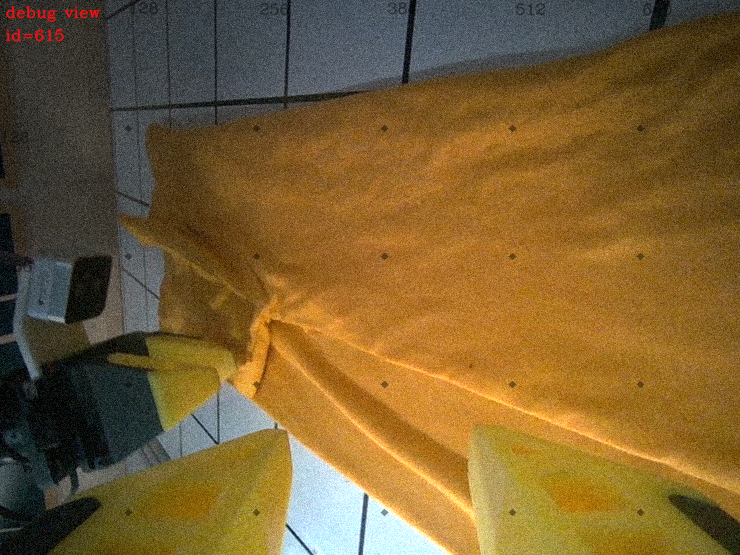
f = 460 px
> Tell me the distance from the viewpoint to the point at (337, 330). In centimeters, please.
24.2cm
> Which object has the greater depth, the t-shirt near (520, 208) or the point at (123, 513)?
The t-shirt near (520, 208)
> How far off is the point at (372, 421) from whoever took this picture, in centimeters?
23.4cm
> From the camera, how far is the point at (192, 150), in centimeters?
33.8cm
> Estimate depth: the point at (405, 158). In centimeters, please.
20.1cm
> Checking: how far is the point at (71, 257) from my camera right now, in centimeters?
25.9cm
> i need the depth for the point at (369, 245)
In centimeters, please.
22.7cm
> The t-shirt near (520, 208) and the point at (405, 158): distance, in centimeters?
6.0cm
